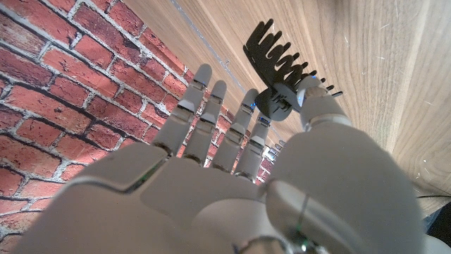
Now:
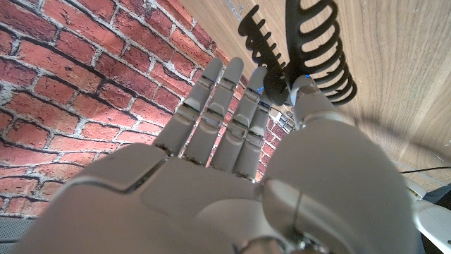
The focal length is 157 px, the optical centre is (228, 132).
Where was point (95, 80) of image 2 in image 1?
[84, 121]
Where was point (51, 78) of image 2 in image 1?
[38, 120]
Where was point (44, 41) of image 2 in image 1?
[37, 86]
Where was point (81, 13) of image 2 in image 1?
[79, 62]
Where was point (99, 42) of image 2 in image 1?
[93, 86]
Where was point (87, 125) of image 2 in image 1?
[69, 168]
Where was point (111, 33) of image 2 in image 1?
[106, 78]
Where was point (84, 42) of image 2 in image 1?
[79, 86]
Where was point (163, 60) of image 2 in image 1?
[155, 101]
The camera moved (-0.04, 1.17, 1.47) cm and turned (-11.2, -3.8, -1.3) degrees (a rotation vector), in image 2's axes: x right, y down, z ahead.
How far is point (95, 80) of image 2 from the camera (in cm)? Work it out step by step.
In image 1: (84, 121)
Lens distortion: small
Without the rotation = (84, 121) rotated by (11.2, 3.8, 1.3) degrees = (98, 88)
Disparity in y = 88 - 80 = 8 px, too small to triangulate
Depth by eye ≈ 49.7 cm
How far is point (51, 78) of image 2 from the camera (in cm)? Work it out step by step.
In image 1: (38, 120)
Lens distortion: small
Without the rotation = (38, 120) rotated by (11.2, 3.8, 1.3) degrees = (56, 86)
Disparity in y = 86 - 78 = 8 px, too small to triangulate
Depth by eye ≈ 47.1 cm
